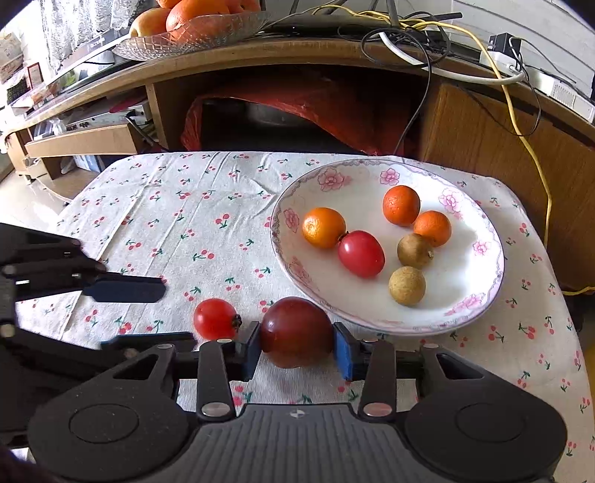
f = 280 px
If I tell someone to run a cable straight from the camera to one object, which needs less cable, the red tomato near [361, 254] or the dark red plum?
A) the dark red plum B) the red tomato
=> A)
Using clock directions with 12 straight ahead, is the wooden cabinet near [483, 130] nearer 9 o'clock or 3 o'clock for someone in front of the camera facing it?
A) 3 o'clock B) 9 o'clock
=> B)
